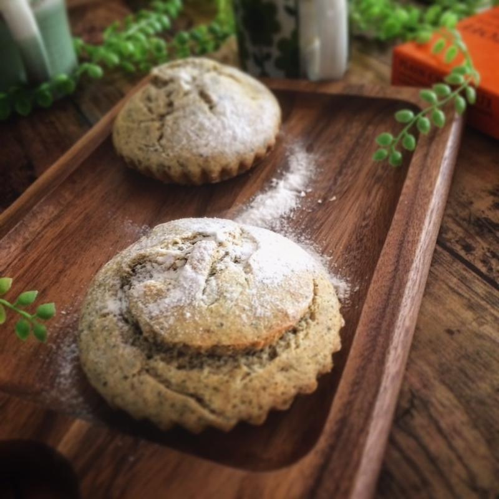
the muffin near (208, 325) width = 8.3 centimeters
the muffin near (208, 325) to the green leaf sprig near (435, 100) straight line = 14.4 centimeters
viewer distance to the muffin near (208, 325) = 27.6 centimeters
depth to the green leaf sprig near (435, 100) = 35.5 centimeters
